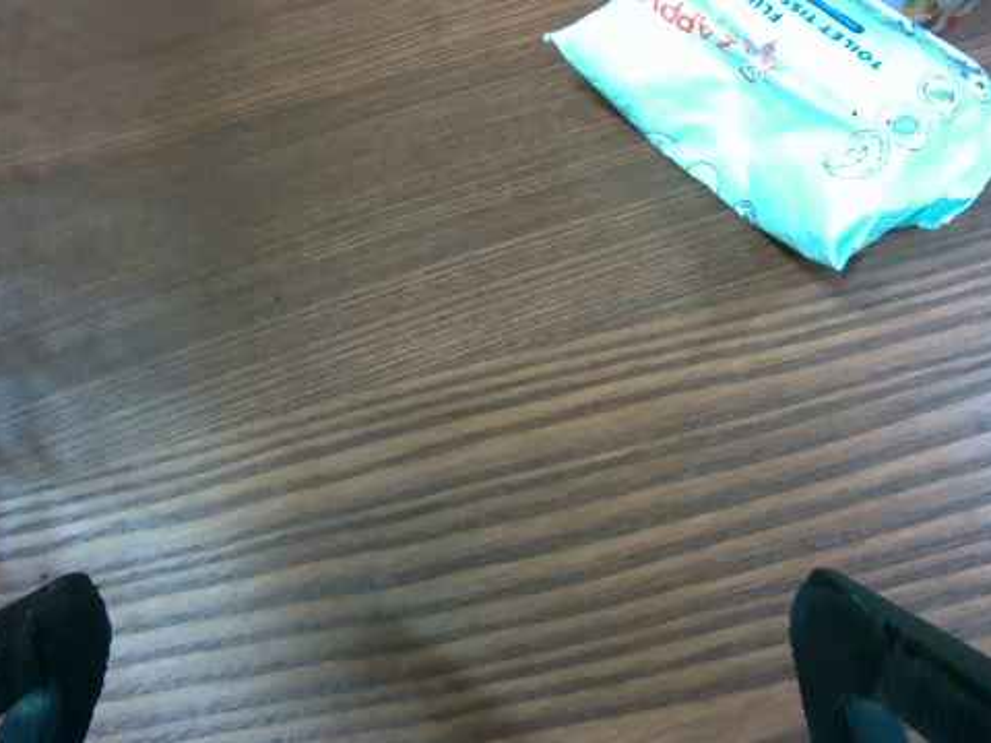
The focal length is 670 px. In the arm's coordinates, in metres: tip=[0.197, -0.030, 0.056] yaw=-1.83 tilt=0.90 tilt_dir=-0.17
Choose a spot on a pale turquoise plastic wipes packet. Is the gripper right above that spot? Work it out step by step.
Pale turquoise plastic wipes packet: pixel (804, 112)
Where the gripper would land: (483, 641)
Gap right in the picture ≈ 0.090 m
Gap up in the picture ≈ 0.130 m
Picture right, in the arm's axes = (cos(yaw), sin(yaw)) = (cos(-1.83), sin(-1.83)) = (-0.256, -0.967)
Picture up, in the arm's axes = (-sin(yaw), cos(yaw)) = (0.967, -0.256)
Move = gap right * picture right + gap up * picture up = 0.090 * (-0.256, -0.967) + 0.130 * (0.967, -0.256) = (0.103, -0.120) m
New position = tip + move = (0.197, -0.030) + (0.103, -0.120) = (0.300, -0.150) m
Length of the move = sqrt(0.103^2 + (-0.120)^2) = 0.158 m
Lined up (within 0.02 m)? 0.158 >= 0.02, so no
